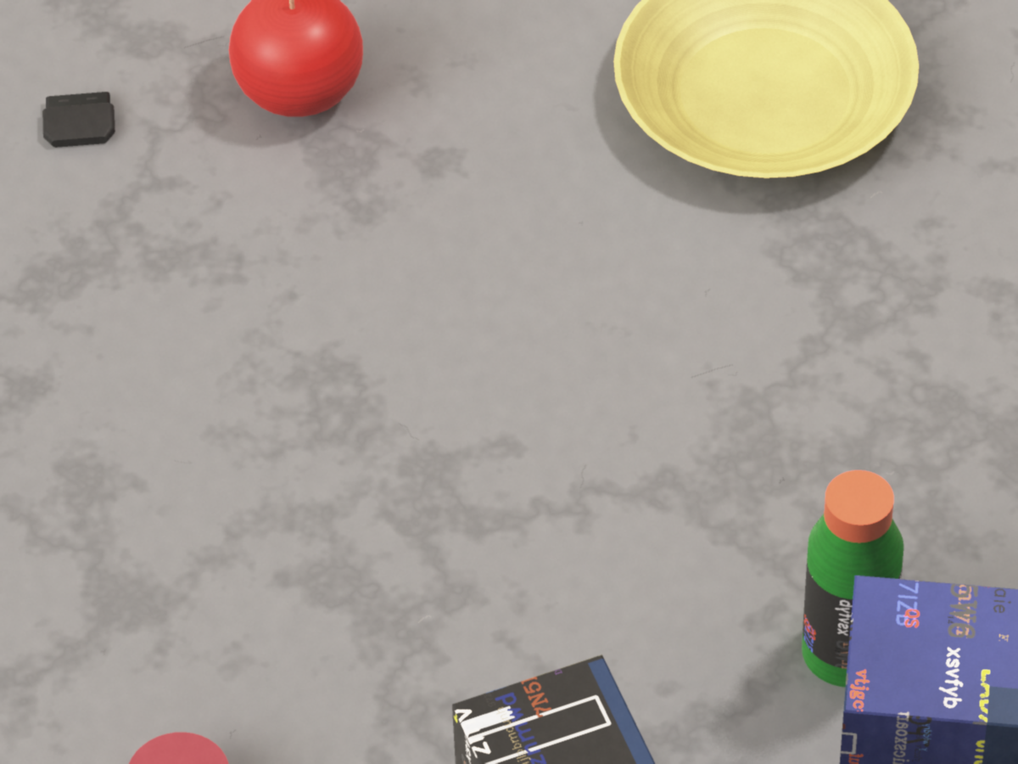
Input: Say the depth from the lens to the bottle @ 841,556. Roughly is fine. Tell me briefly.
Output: Roughly 1.8 m from the viewpoint.
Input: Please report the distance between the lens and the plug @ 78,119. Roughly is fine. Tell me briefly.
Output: Around 2.1 m.
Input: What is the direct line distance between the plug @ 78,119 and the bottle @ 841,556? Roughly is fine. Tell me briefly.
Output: 0.5 m
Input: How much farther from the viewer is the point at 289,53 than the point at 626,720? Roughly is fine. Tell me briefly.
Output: My estimate is 0.5 m.
